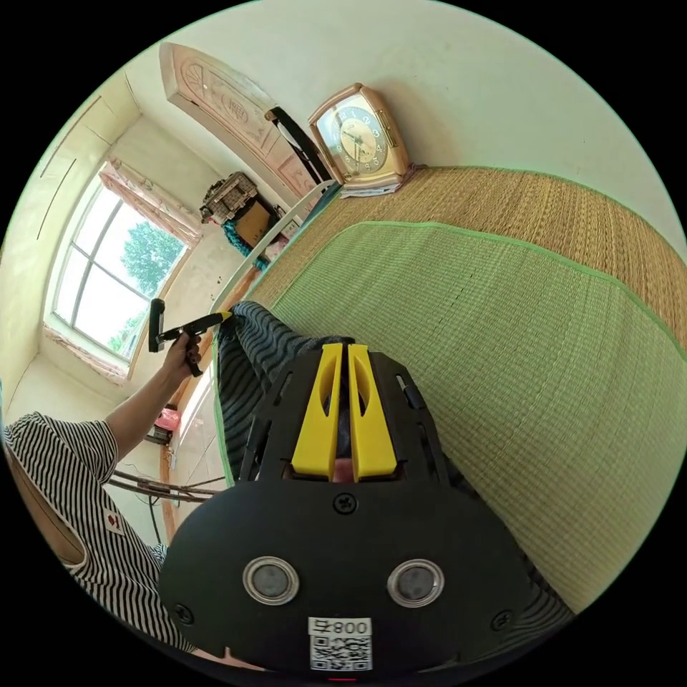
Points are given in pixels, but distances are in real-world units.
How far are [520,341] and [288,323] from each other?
359mm

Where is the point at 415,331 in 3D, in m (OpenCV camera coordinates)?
(0.075, -0.019, 0.211)

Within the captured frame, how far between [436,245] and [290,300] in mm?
292

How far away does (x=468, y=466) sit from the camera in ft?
0.421

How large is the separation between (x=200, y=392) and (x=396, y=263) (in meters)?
2.156

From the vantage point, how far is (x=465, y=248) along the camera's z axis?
0.692 feet

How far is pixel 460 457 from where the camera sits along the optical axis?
135mm

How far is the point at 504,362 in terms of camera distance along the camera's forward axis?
0.474 feet

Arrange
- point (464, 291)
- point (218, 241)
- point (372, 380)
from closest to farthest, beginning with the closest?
point (372, 380) < point (464, 291) < point (218, 241)

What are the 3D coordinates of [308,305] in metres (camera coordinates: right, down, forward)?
(-0.070, -0.080, 0.354)

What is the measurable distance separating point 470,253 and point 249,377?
36.9 cm

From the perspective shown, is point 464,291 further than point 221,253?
No

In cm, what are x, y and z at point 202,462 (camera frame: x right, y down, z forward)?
(-110.2, 86.1, 114.9)

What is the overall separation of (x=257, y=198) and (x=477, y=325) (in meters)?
1.898

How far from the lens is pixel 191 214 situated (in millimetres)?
1290

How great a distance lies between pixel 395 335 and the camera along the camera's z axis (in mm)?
224

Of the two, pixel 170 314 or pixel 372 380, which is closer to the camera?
pixel 372 380

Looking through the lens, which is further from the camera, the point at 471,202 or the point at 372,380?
the point at 471,202

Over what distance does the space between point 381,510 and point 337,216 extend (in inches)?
23.35

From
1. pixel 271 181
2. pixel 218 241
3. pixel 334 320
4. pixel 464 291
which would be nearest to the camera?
pixel 464 291

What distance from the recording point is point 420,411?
77 mm

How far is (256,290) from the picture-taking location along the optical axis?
0.557 m

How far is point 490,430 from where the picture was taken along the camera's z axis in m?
0.130
